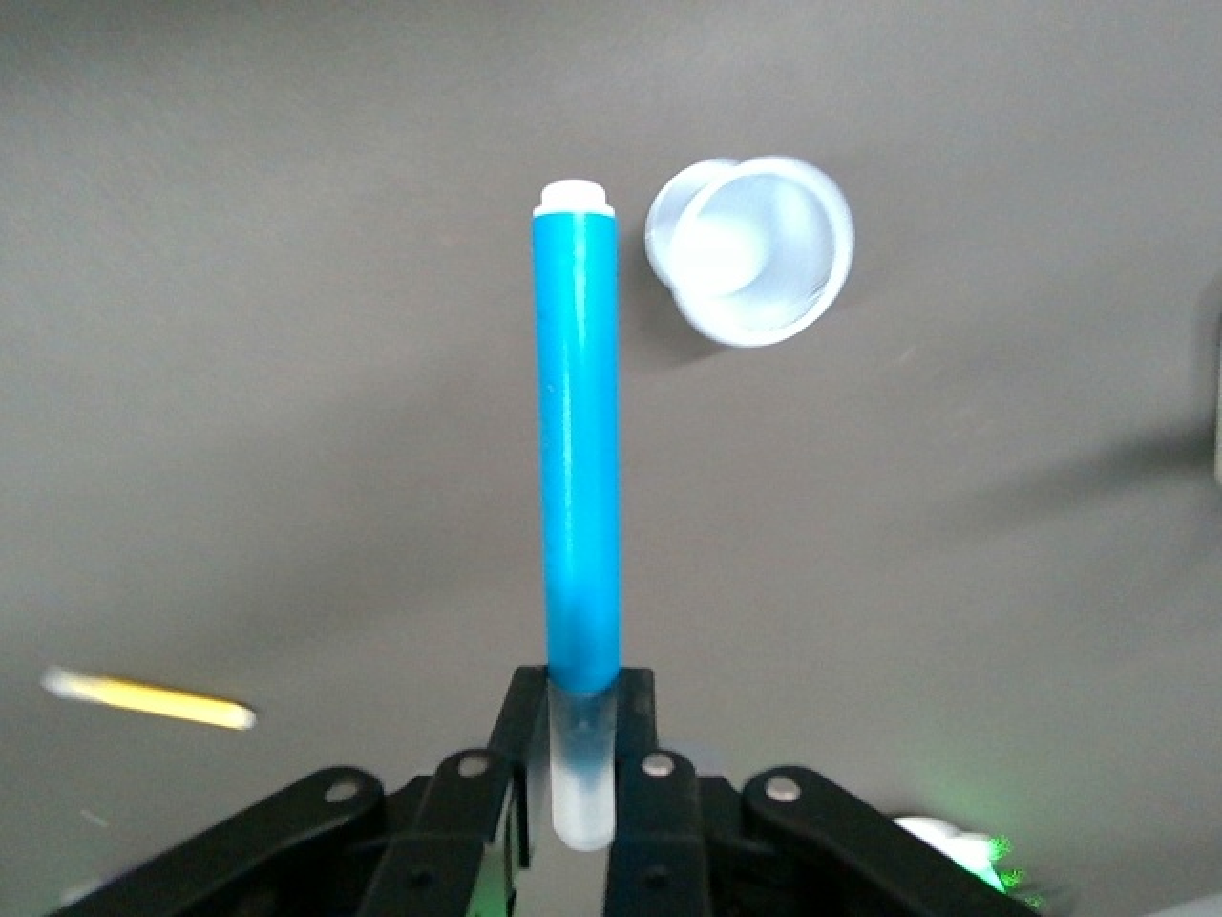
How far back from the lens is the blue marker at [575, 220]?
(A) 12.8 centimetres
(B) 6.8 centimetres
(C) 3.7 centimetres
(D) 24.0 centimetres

A

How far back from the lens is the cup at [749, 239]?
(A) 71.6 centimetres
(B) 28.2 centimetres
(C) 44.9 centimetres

C

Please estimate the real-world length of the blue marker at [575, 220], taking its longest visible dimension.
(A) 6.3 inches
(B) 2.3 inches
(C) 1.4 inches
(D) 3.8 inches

D

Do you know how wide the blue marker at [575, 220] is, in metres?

0.014 metres

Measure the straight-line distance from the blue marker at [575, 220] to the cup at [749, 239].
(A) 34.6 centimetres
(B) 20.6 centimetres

A

